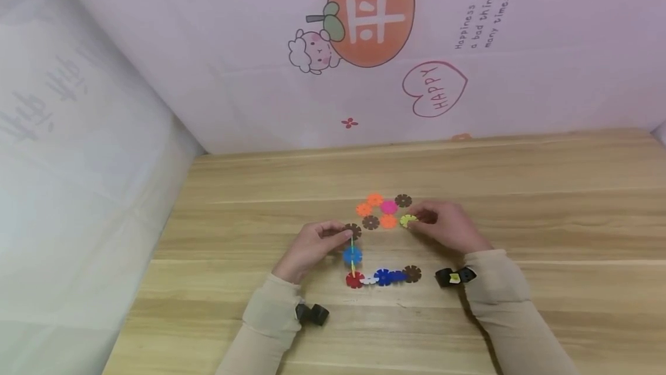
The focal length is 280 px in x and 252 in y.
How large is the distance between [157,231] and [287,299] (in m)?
0.366

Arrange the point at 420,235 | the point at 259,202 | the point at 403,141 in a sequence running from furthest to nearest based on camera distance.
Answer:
the point at 403,141, the point at 259,202, the point at 420,235

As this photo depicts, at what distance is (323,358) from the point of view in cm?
41.2

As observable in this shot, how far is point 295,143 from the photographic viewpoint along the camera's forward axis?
662mm

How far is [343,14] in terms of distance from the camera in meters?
0.401

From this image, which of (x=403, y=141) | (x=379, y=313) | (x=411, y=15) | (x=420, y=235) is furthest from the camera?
(x=403, y=141)

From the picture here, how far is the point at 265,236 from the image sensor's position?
54.8cm

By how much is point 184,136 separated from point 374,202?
0.488 meters

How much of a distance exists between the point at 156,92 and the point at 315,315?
0.548 m

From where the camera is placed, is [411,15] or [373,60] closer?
[411,15]

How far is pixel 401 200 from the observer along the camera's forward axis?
56.6 centimetres

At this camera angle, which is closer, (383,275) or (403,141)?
(383,275)

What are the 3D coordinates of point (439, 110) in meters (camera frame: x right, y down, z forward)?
(0.211, -0.170, 0.561)

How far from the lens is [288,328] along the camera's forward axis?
0.387 meters

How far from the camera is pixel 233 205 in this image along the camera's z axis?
1.976ft

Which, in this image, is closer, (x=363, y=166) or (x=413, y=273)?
(x=413, y=273)

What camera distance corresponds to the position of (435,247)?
0.498 meters

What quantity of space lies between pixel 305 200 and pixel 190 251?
0.832 feet

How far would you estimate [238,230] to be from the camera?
0.562 meters

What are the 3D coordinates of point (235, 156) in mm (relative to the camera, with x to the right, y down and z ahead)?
(-248, -87, 698)

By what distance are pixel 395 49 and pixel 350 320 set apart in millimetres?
483

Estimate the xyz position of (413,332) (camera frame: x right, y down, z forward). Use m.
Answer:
(0.121, 0.242, 0.429)

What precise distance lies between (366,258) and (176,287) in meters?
0.352
